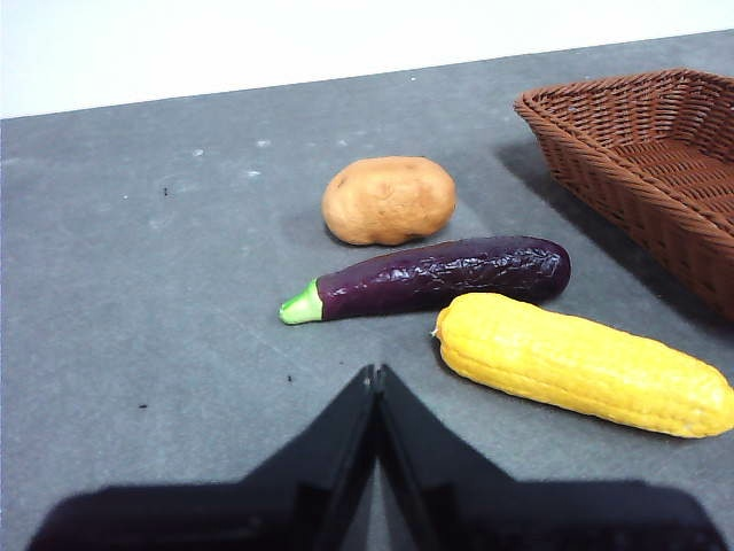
how far do the fingers have to go forward to get to the eggplant
1: 341 mm
2: 35 mm
3: 159 mm
4: 75 mm

3

Estimate the left/right move needed to align the gripper with the corn.
1: left by 89 mm
2: right by 89 mm

2

What forward distance along the gripper's pointing direction separates the fingertips from the corn?
1: 84 mm
2: 19 mm
3: 177 mm
4: 40 mm

1

Tell me whether the eggplant is left or right of the end effector.
1: left
2: right

2

